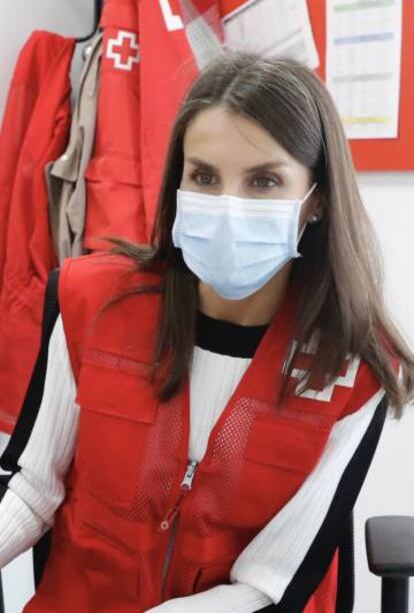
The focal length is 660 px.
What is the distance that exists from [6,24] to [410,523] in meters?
1.46

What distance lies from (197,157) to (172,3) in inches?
28.9

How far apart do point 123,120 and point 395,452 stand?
107 centimetres

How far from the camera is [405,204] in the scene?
63.5 inches

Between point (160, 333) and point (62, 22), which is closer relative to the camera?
point (160, 333)

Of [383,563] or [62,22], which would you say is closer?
[383,563]

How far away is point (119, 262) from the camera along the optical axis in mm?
1096

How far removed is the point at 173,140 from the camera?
3.31 ft

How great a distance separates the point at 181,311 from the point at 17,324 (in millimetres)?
704

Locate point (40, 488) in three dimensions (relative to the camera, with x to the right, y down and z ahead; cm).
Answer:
(-26, 28, 103)

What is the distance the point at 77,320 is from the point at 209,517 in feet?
1.17

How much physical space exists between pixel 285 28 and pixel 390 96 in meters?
0.31

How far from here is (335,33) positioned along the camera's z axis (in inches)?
61.8

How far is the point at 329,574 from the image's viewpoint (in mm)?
1064

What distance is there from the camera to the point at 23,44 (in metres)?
1.68

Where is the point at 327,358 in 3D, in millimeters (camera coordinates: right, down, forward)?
(179, 76, 980)

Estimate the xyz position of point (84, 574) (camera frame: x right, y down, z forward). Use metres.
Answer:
(-0.19, 0.42, 1.04)

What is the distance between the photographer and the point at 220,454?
3.17 feet

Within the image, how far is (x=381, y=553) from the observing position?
0.99 meters

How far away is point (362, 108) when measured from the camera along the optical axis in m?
1.58

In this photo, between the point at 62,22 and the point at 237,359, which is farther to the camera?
the point at 62,22
